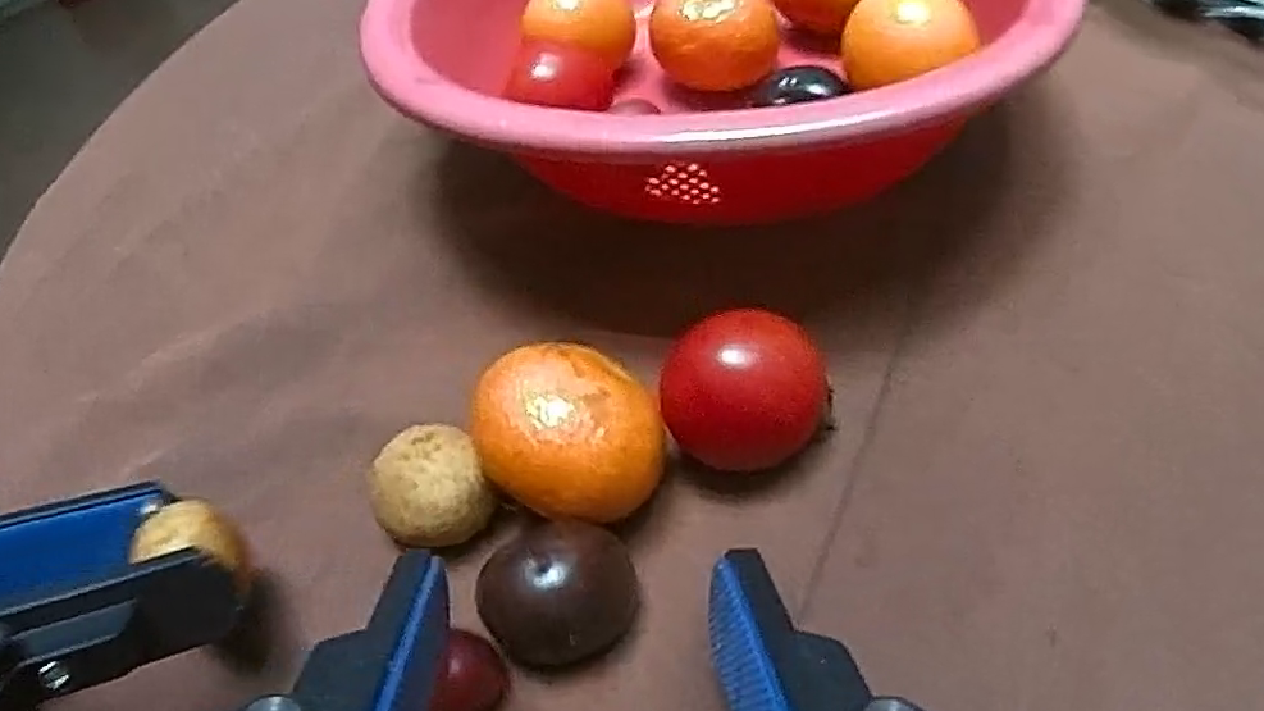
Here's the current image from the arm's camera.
**Question:** If the arm picks up objects in order from the left of the image to the right, which does it grab first, the small red fruit at <471, 682> or the tan brown fruit at <190, 534>?
Options: the tan brown fruit | the small red fruit
**Answer:** the tan brown fruit

**Question:** Would nudging the camera rightward bring the tan brown fruit at <190, 534> closer to the middle of the view?
Options: no | yes
**Answer:** no

